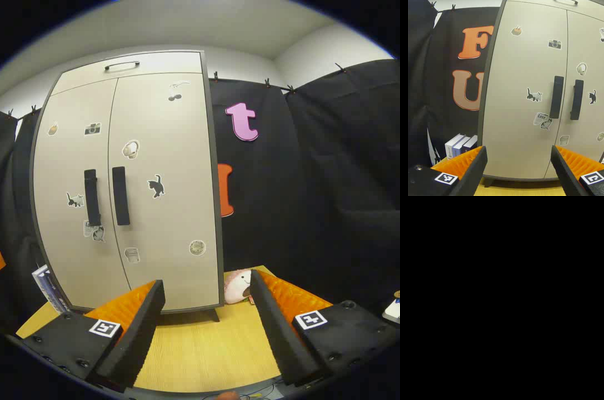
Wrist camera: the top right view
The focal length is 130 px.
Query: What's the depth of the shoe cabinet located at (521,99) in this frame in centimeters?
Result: The depth is 43.4 centimeters.
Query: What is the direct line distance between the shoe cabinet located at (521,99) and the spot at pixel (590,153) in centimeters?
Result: Roughly 41.2 centimeters in a straight line.
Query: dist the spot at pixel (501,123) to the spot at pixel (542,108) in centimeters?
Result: 15.5 centimeters or so.
